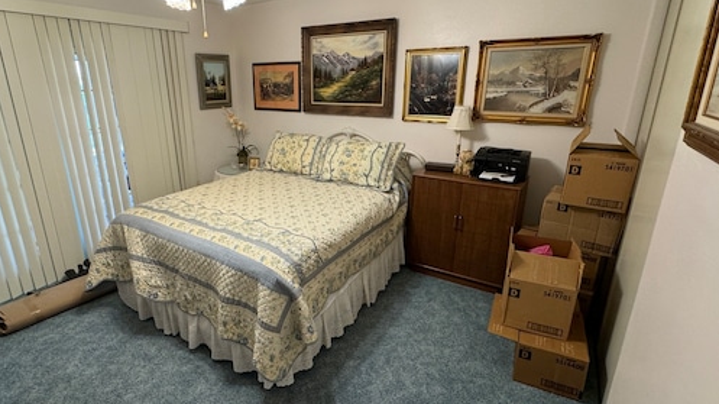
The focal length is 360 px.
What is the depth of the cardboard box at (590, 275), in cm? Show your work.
Opposite edges: (590, 252), (589, 294)
Actual span: about 25.5 cm
Apparent span = sqrt((590 - 589)^2 + (294 - 252)^2) = 42 px
Distance = focal length * actual span / apparent span = 360 * 25.5 / 42 = 218.6 cm
